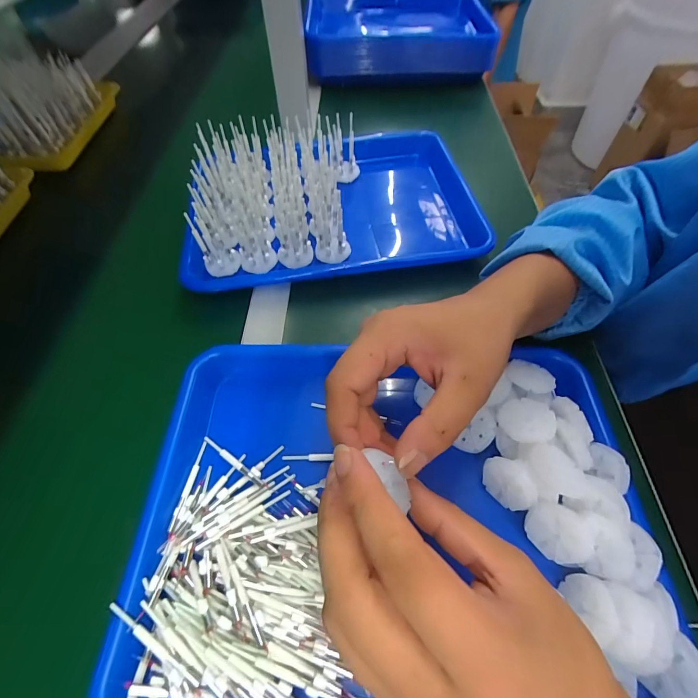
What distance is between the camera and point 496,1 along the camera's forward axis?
1047mm

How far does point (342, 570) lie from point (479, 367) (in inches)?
4.84

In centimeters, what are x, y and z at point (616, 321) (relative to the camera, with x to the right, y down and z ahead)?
(23.0, -2.3, 31.0)

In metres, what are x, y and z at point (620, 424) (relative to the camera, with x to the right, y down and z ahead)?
(0.225, 0.062, 0.298)

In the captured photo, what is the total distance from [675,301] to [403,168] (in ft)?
1.210

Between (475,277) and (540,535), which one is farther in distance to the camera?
(475,277)

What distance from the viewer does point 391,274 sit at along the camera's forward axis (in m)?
0.395

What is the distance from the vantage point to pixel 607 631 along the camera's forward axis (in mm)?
198

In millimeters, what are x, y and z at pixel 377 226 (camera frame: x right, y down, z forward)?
(34, -147, 435)

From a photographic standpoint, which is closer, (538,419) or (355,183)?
(538,419)

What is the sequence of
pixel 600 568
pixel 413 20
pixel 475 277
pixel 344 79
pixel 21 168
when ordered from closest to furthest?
pixel 600 568 < pixel 475 277 < pixel 21 168 < pixel 344 79 < pixel 413 20

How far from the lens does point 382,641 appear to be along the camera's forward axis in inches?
5.13

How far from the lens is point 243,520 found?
0.249m

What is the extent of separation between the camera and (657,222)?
0.922 ft

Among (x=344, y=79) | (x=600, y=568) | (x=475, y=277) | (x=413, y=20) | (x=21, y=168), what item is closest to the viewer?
(x=600, y=568)

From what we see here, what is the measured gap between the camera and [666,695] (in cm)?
19.4

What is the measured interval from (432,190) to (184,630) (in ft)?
1.630

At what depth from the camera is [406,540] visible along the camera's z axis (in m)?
0.132

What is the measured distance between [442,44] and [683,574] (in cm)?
72.6

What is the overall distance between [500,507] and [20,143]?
73.4 centimetres

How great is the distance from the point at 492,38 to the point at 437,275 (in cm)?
50.2

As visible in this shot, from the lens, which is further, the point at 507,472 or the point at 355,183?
the point at 355,183

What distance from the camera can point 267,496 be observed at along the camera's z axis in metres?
0.262
